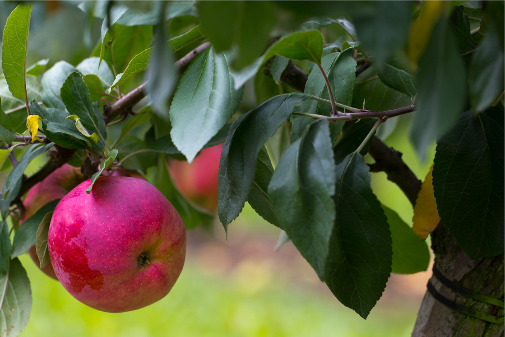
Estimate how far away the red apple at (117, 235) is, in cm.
150.8
